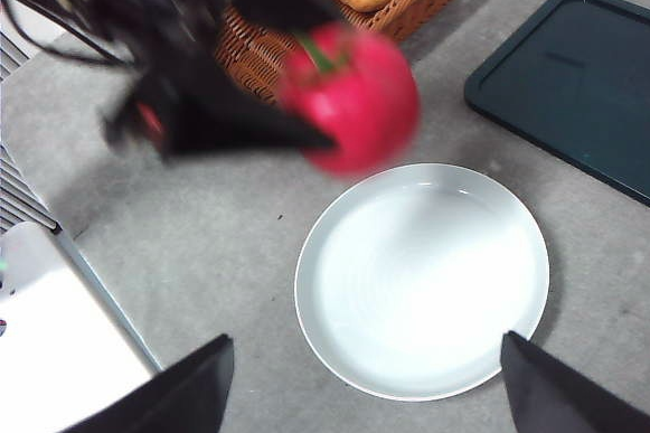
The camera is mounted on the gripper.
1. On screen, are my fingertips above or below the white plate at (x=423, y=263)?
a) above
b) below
b
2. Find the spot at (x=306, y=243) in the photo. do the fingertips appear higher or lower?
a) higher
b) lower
b
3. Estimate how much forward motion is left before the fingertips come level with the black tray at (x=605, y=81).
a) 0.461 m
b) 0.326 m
b
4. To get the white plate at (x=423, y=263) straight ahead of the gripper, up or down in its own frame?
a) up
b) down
b
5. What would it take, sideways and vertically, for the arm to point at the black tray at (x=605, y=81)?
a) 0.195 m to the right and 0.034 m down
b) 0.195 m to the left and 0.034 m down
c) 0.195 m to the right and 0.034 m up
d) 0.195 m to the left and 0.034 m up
c
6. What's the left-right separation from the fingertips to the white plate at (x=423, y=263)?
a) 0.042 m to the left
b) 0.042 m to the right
b
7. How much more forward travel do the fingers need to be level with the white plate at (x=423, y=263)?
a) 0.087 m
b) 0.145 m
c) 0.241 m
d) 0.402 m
c
